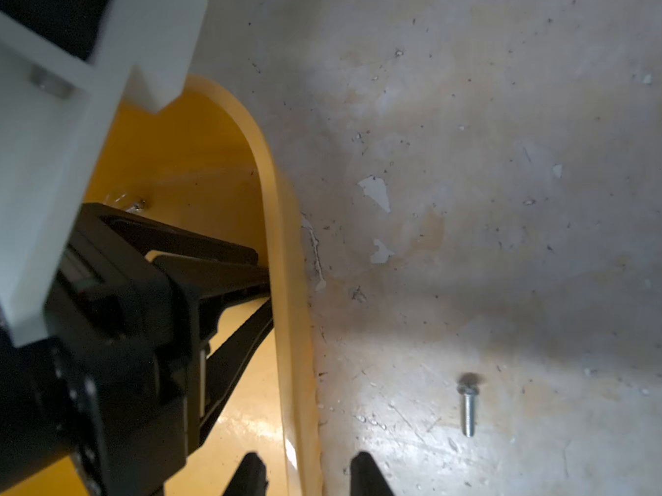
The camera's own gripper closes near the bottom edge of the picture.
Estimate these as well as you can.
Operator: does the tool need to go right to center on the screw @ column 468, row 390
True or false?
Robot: true
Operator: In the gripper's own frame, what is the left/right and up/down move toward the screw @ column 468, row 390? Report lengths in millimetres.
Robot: right by 82mm; down by 20mm
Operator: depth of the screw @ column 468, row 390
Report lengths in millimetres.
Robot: about 152mm
